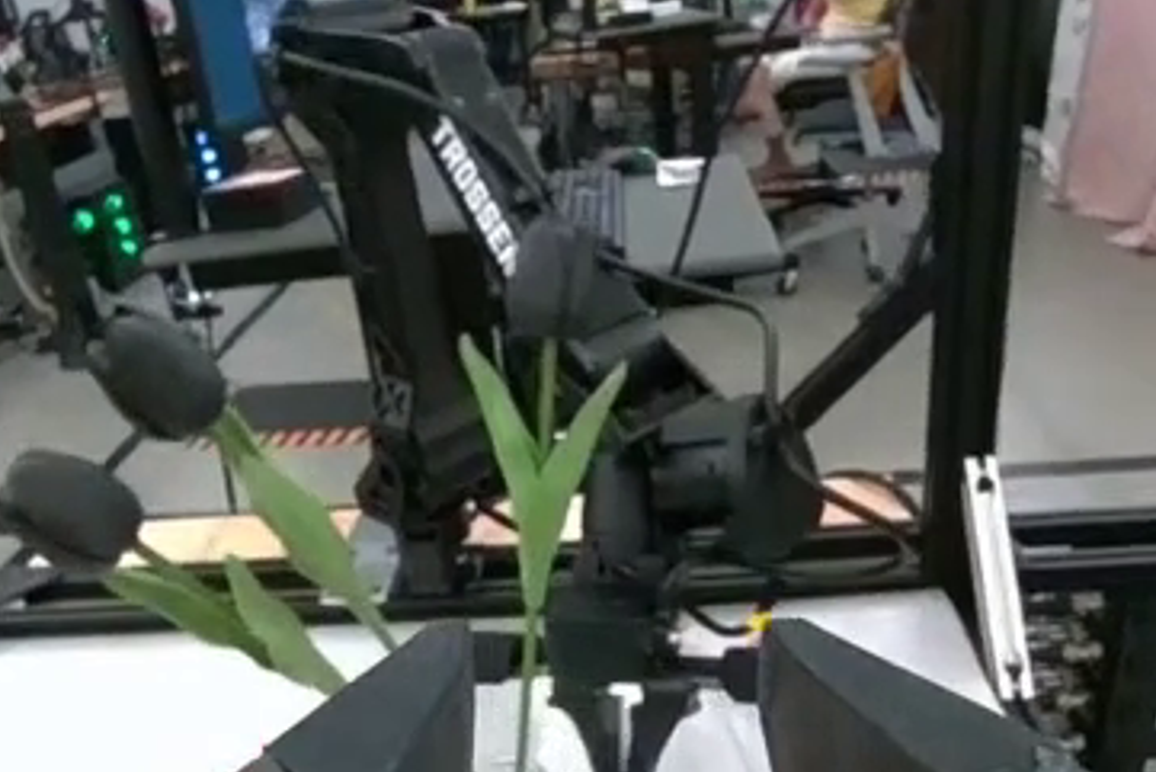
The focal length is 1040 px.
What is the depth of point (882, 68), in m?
3.62
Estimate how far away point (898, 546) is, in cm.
74.3
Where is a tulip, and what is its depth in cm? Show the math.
Location: (62, 507)
Endpoints: (10, 467), (124, 550)
Span in the image = √((124 − 10)² + (550 − 467)²) = 141 px
Actual span ≈ 4.3 cm
Depth = focal length × actual span ÷ span in the image = 1040 × 4.3 ÷ 141 = 31.7 cm
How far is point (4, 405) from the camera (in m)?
3.70
